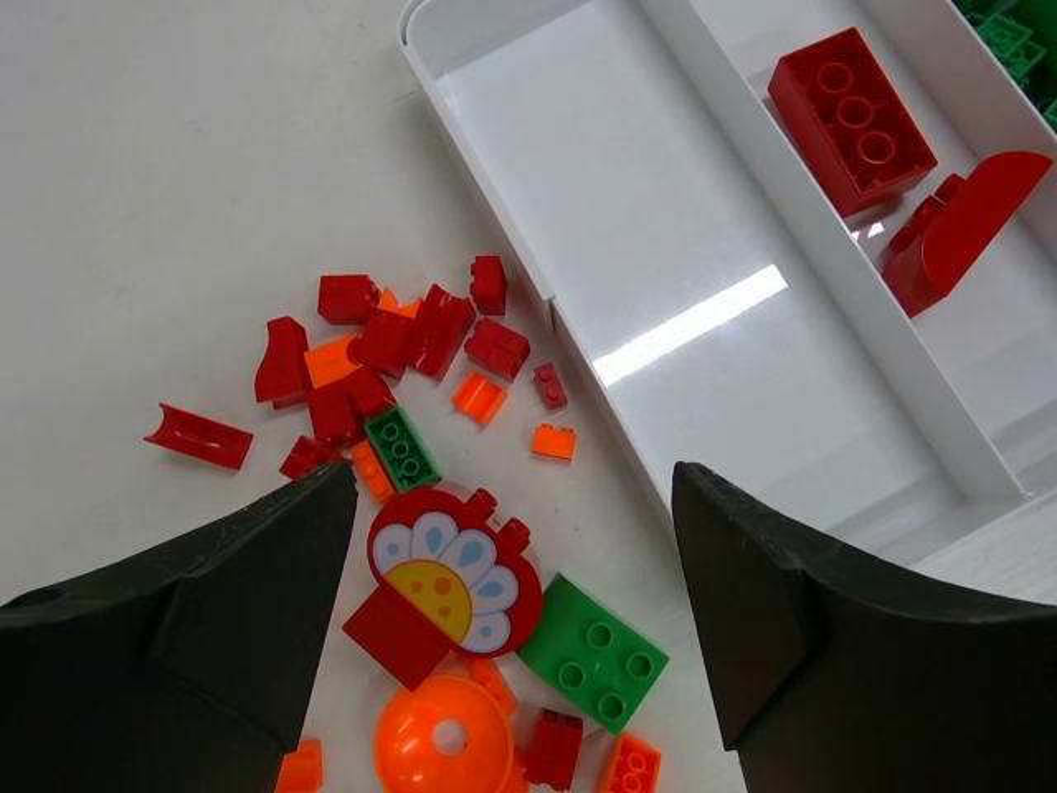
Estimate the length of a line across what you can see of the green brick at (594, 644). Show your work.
True size ~ 3.0 cm
Endpoints: (559, 691), (615, 619)
Size in pixels = sqrt((615 - 559)**2 + (691 - 619)**2) = 91 px
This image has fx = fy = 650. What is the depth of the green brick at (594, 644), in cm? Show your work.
Distance = focal length * true size / size in pixels = 650 * 3.0 / 91 = 21.4 cm
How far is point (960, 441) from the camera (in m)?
0.22
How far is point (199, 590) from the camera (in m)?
0.08
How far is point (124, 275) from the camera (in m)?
0.28
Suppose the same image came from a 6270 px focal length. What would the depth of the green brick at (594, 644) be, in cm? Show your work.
Distance = focal length * true size / size in pixels = 6270 * 3.0 / 91 = 206.7 cm
